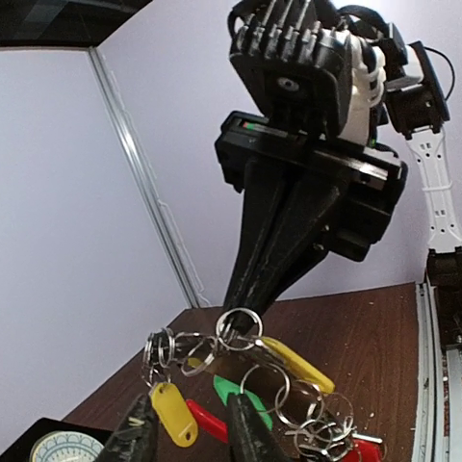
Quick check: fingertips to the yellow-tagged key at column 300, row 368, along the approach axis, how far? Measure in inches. Ignoring sideways offset, the yellow-tagged key at column 300, row 368 is ahead of the fingertips along the gripper's pointing direction by 1.1 in.
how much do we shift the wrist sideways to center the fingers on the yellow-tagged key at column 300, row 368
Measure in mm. The TCP must translate sideways to align with the yellow-tagged key at column 300, row 368, by 45 mm right.
